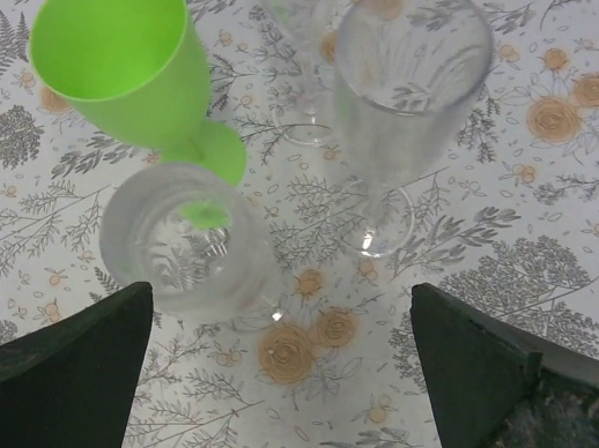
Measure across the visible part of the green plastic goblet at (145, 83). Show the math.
Real size ≈ 7.3 cm
Edges: (78, 110), (206, 59)
Size in pixels = √((206 − 78)² + (110 − 59)²) = 138 px
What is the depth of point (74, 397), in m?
0.096
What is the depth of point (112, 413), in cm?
11.7
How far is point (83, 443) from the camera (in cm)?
10.0
